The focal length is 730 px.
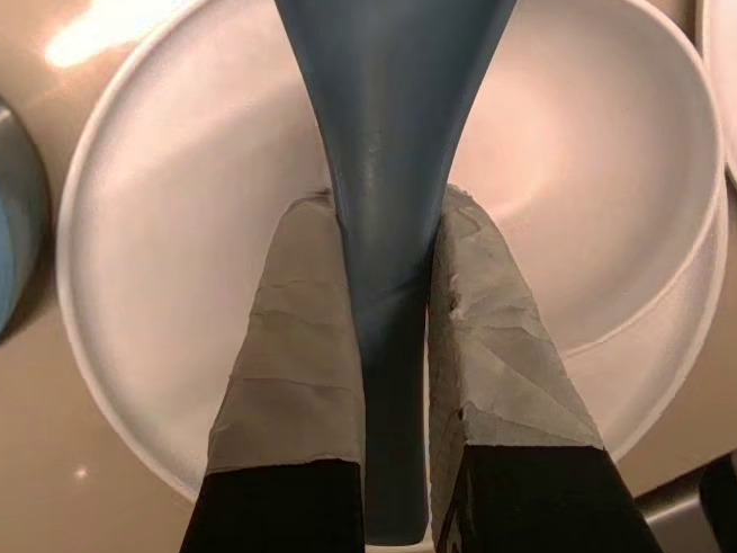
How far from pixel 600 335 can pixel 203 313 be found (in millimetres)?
143

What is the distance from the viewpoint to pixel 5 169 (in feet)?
0.707

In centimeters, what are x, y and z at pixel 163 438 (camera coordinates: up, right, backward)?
(-6.3, -8.0, -28.2)

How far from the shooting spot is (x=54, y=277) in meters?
0.265

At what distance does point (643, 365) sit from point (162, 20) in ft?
0.718

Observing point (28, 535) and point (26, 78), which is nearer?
point (26, 78)

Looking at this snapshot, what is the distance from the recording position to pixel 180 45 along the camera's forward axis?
23.2 cm

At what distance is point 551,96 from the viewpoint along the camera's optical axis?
255 mm

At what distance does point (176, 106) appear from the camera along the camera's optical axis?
9.44 inches

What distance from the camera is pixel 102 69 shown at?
240 millimetres

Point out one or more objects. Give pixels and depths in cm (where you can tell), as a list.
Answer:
- white dish (156, 287): 26.2 cm
- spoon (393, 42)

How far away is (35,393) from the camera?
0.924 ft

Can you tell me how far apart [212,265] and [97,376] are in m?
0.058

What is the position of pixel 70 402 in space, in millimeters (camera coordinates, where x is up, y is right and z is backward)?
(-50, -119, -285)

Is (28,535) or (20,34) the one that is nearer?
(20,34)

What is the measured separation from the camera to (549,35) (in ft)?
0.784

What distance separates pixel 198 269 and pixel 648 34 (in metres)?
0.166
